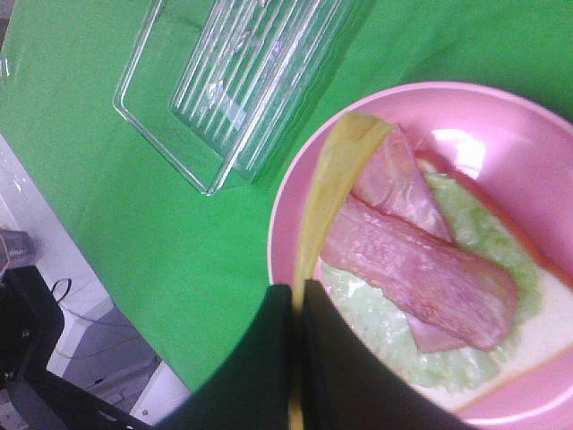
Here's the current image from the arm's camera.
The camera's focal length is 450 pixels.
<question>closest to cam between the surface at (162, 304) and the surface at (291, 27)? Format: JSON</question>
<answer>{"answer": "surface at (291, 27)"}</answer>
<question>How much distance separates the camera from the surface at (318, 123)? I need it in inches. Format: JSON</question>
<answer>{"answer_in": 12.5}</answer>
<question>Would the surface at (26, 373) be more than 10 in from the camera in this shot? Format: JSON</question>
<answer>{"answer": true}</answer>
